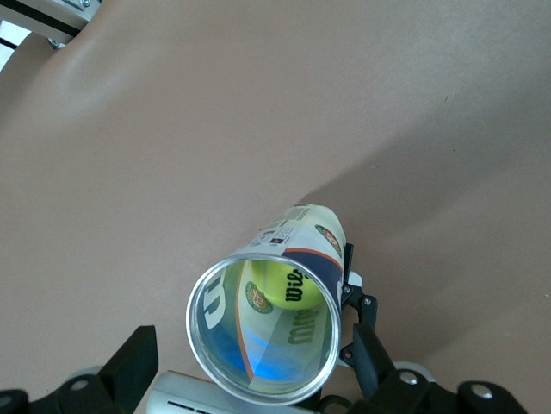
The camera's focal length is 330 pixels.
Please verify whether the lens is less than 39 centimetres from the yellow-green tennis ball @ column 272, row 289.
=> Yes.
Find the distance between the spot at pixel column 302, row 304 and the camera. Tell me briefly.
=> It's 22.1 centimetres away.
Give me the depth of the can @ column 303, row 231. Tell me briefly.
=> Roughly 20.2 centimetres.
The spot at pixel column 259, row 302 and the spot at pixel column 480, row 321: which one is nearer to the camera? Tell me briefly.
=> I'd say the spot at pixel column 259, row 302.
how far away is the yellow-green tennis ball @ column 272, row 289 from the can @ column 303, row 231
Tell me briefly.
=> About 4.8 centimetres.
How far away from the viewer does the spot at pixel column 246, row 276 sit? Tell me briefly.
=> Close to 21.5 centimetres.
